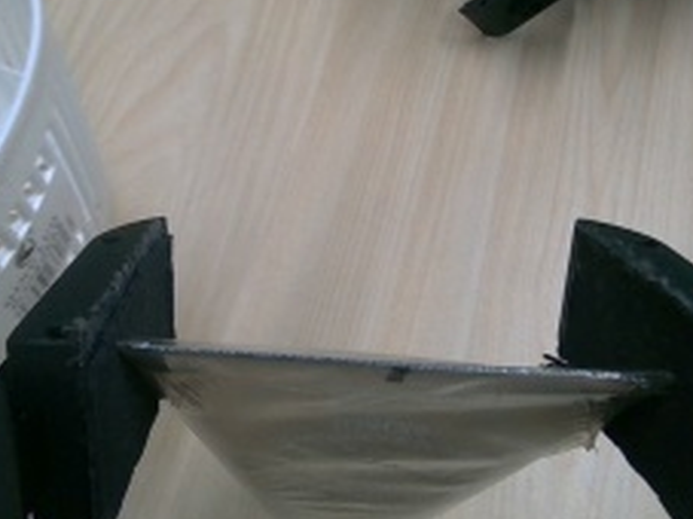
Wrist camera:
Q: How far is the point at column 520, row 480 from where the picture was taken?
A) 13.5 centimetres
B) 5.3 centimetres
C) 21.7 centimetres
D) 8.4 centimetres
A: C) 21.7 centimetres
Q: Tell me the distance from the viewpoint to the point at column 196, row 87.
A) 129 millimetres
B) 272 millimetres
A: B) 272 millimetres
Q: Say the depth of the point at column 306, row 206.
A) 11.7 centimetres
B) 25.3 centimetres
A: B) 25.3 centimetres
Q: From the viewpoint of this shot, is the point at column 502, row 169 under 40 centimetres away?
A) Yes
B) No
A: A) Yes
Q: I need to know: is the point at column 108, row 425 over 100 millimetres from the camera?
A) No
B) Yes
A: A) No
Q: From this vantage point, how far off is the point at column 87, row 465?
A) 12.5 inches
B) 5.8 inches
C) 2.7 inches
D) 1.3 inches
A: C) 2.7 inches
